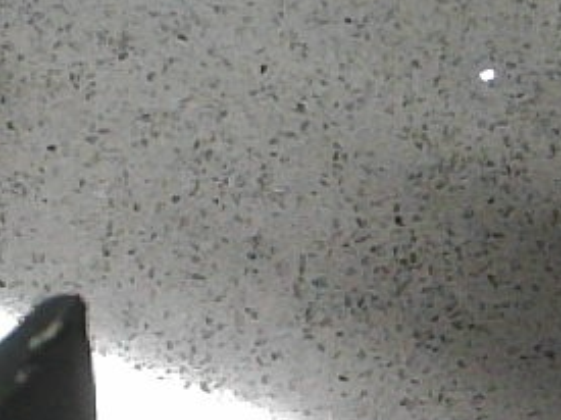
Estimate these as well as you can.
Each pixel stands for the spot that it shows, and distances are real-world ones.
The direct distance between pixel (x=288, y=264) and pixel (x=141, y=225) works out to 0.044m.
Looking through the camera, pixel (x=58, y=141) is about 0.305m away.
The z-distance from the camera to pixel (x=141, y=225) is 0.302m.
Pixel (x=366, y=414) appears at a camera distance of 0.294m.
